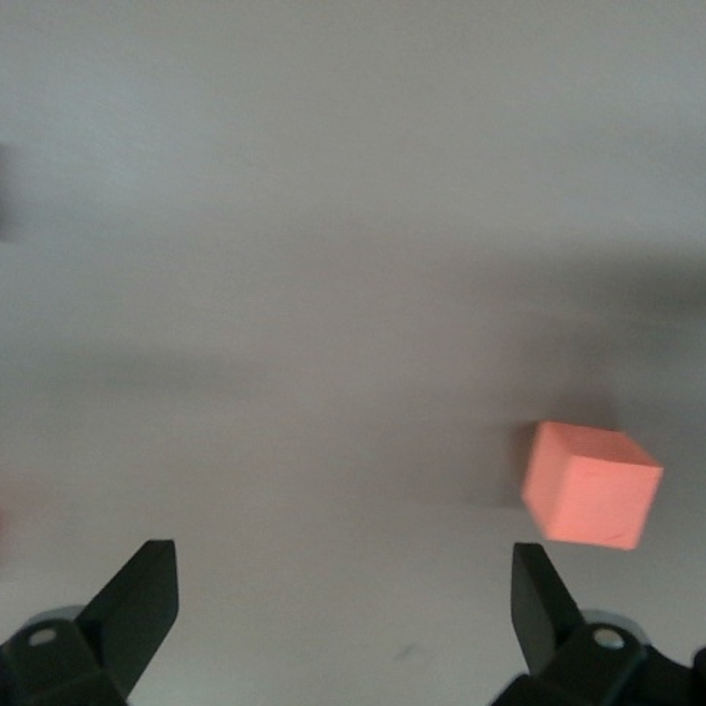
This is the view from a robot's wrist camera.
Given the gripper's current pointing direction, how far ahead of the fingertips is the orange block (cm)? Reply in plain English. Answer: 19.9 cm ahead.
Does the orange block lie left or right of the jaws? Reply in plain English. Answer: Right, as far as I can tell.
